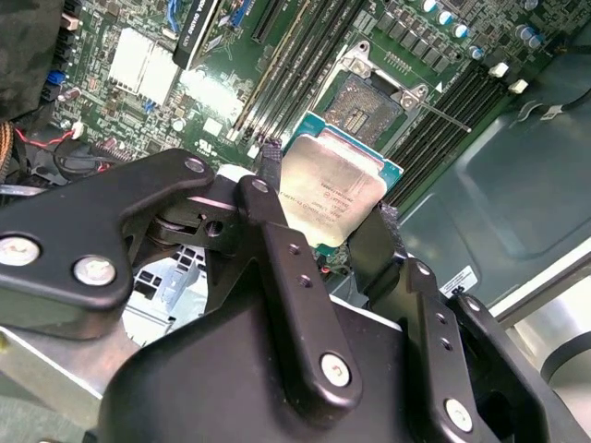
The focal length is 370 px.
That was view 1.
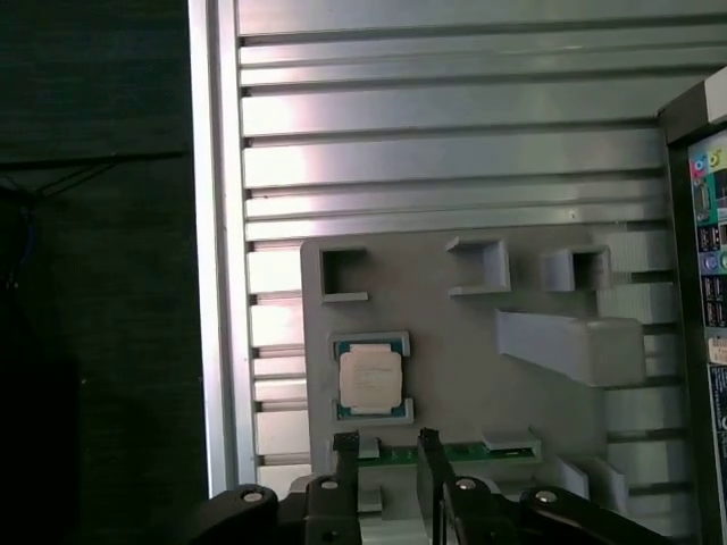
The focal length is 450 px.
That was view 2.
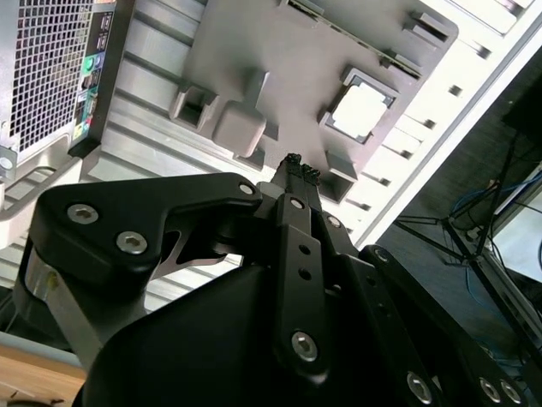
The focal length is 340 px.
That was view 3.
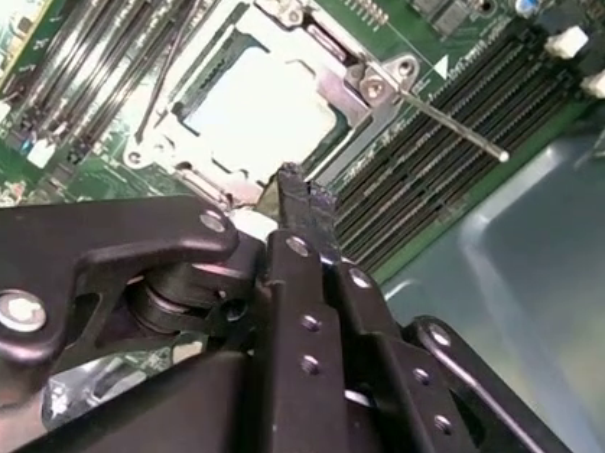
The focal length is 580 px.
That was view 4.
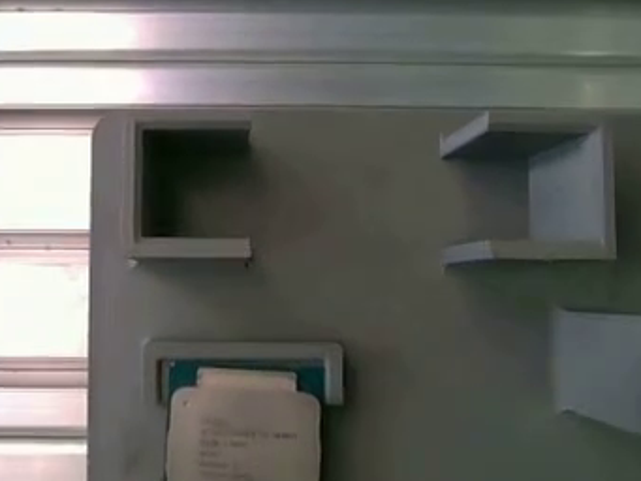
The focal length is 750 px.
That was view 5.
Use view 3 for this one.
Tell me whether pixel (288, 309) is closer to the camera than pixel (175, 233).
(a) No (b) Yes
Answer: (b)
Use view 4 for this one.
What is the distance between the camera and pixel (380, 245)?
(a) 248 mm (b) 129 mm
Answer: (a)
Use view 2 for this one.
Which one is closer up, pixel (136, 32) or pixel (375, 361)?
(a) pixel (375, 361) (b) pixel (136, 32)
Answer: (a)
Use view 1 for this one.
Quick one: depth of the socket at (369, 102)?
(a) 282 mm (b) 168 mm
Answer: (a)
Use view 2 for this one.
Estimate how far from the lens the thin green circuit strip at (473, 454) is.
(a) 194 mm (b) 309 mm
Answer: (b)
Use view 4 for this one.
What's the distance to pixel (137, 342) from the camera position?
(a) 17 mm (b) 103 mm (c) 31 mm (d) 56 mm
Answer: (b)
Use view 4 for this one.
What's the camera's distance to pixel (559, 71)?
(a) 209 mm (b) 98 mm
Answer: (a)
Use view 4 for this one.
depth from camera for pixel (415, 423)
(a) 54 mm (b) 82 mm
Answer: (b)
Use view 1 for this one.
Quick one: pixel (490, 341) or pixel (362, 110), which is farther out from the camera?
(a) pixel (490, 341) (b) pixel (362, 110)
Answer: (b)
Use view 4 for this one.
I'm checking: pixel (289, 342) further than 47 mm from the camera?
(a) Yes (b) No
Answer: (a)
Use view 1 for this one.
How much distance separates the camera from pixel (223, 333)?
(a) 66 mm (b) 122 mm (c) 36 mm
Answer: (a)
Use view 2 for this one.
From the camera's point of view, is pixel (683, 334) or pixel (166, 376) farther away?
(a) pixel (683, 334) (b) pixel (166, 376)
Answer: (b)
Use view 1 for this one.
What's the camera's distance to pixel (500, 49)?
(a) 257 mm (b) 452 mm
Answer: (a)
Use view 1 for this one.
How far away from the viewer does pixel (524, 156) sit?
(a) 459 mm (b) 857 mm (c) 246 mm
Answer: (c)
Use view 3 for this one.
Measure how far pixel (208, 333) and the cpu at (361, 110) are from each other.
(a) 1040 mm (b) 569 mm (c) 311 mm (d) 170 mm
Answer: (c)
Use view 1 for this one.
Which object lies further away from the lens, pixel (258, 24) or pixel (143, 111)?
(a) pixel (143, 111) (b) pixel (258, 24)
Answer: (a)
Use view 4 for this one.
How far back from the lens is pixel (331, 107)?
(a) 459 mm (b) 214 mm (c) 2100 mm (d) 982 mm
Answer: (b)
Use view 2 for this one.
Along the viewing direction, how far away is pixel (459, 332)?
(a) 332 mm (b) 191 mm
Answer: (a)
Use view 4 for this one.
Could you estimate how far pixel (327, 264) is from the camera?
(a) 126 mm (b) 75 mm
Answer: (a)
